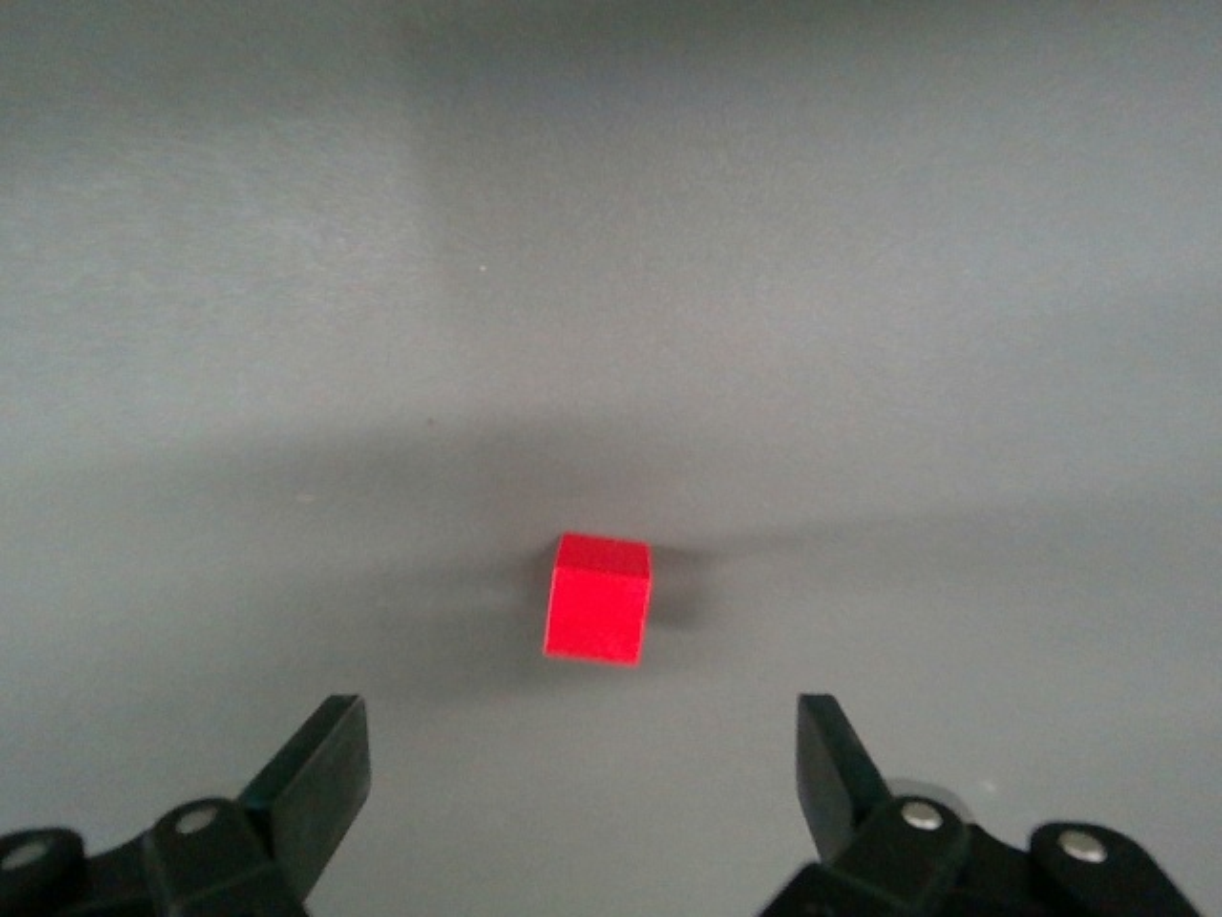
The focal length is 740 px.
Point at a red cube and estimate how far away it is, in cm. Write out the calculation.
Location: (600, 577)
Endpoints: (591, 659), (607, 538)
Size in pixels = √((607 - 591)² + (659 - 538)²) = 122 px
True size ≈ 4.5 cm
Distance = focal length × true size / size in pixels = 740 × 4.5 / 122 = 27.3 cm
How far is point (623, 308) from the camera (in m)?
0.267
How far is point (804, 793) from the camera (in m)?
0.142
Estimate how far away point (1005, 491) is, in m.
0.282
